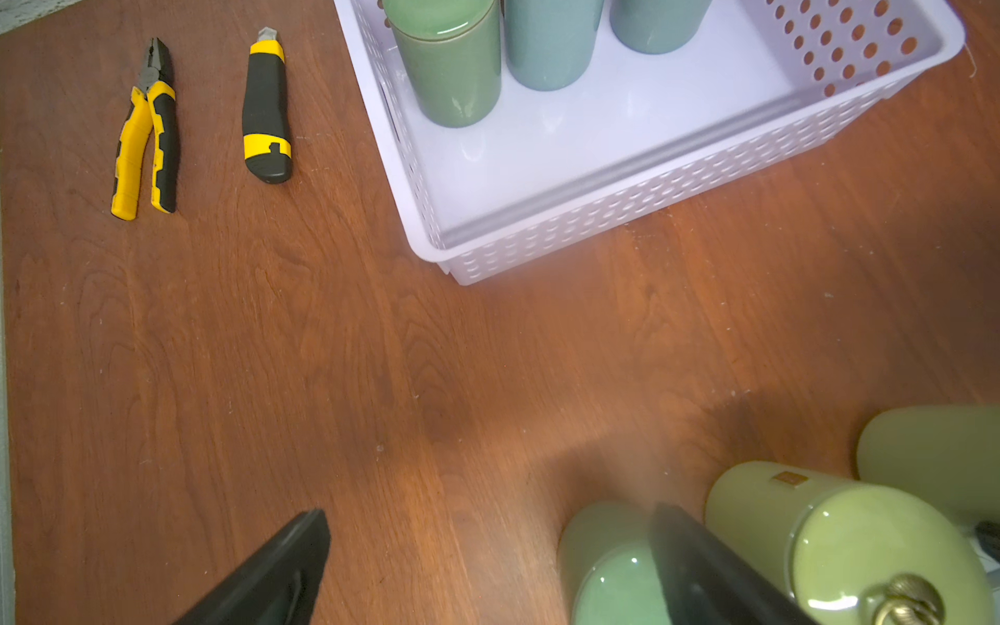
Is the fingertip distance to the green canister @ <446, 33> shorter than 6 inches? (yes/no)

No

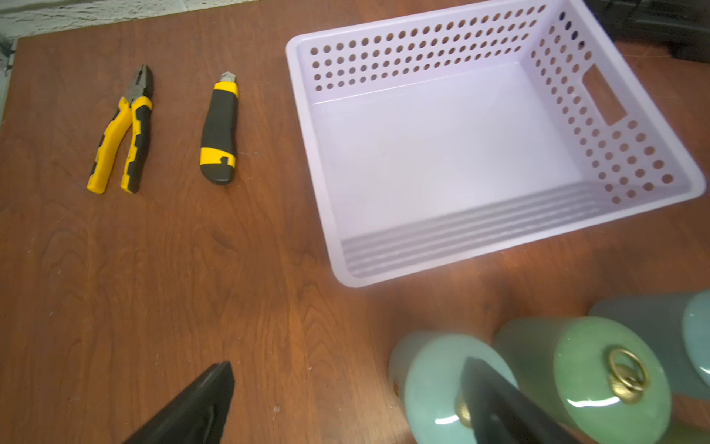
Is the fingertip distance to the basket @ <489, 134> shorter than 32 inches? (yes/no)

Yes

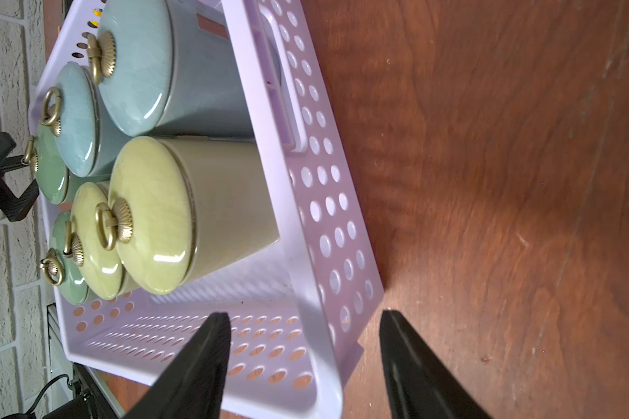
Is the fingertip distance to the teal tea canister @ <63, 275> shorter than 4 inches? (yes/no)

No

